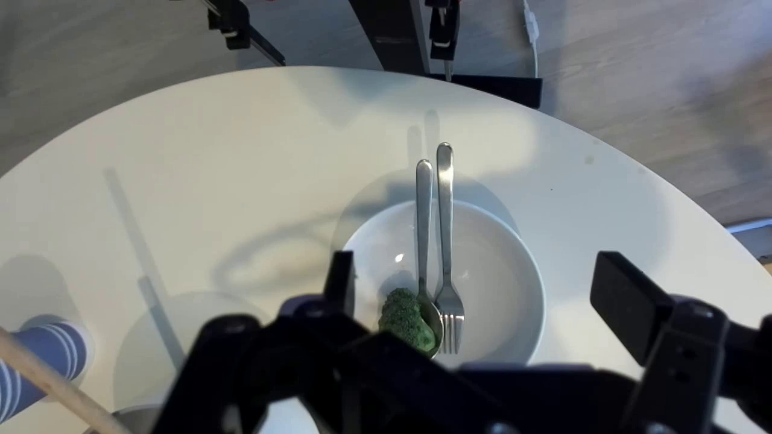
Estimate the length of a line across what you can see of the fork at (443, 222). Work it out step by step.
Physical span ≈ 19.4 cm
Edge pixels: (438, 147), (452, 353)
Span in the image = √((452 - 438)² + (353 - 147)²) = 206 px
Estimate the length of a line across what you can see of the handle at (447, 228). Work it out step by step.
Physical span ≈ 13.1 cm
Edge pixels: (444, 142), (449, 282)
Span in the image = √((449 - 444)² + (282 - 142)²) = 140 px
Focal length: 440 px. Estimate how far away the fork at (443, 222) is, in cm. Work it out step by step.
Distance = focal length × physical span / span in the image = 440 × 19.4 / 206 = 41.4 cm
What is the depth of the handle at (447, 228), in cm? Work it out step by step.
Distance = focal length × physical span / span in the image = 440 × 13.1 / 140 = 41.2 cm
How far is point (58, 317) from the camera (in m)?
0.469
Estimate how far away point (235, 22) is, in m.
0.412
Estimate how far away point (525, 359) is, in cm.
38.1
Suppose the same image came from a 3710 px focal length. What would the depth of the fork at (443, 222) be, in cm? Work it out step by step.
Distance = focal length × physical span / span in the image = 3710 × 19.4 / 206 = 349.4 cm
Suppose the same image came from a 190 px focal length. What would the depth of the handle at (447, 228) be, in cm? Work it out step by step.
Distance = focal length × physical span / span in the image = 190 × 13.1 / 140 = 17.8 cm
